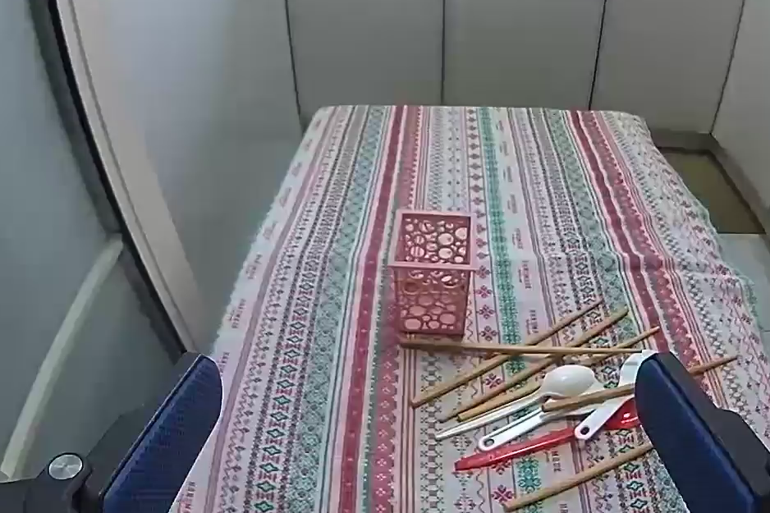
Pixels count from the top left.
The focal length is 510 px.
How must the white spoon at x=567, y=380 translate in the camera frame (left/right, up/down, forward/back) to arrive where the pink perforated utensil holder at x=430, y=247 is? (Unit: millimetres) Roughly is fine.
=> Left 127mm; up 120mm; forward 76mm.
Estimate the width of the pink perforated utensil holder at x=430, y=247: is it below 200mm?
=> Yes.
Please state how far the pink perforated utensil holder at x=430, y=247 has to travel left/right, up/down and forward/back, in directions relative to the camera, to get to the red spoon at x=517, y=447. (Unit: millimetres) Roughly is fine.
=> Right 76mm; down 168mm; back 115mm.
